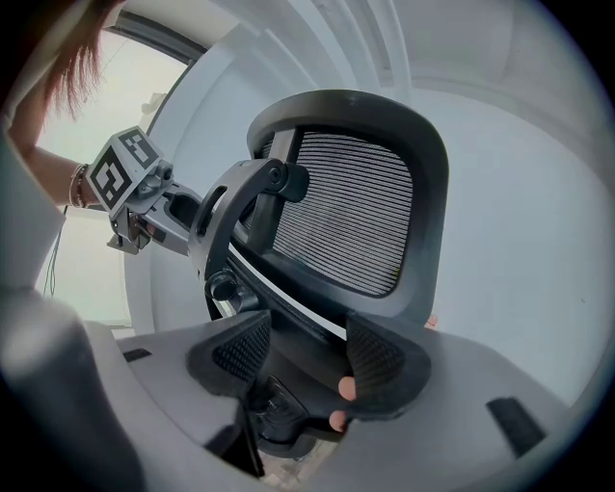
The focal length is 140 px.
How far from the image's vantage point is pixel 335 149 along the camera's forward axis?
0.342ft

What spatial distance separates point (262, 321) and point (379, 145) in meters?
0.15

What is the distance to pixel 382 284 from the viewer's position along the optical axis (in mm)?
98

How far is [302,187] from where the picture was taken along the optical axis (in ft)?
0.37

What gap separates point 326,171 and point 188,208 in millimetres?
224

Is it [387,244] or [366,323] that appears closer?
[366,323]

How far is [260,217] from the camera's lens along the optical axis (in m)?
0.11

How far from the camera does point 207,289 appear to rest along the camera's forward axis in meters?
0.09

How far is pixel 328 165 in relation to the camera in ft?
0.35

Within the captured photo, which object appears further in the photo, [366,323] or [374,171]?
[374,171]

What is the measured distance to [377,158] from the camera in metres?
0.10

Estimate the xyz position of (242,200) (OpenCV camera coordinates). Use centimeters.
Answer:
(-4.6, -3.2, 9.5)

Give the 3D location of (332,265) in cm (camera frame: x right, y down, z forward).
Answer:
(1.9, 1.5, 11.0)

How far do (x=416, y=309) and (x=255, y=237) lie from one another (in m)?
0.14

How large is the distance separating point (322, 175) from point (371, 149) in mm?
45

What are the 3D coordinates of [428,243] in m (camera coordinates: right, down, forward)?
(0.087, -0.002, 0.087)

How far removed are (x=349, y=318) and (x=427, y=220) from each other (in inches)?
3.39

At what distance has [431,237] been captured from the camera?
0.283 ft

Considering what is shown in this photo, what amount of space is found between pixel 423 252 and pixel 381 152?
0.270 ft

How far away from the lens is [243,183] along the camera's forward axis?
0.09 metres
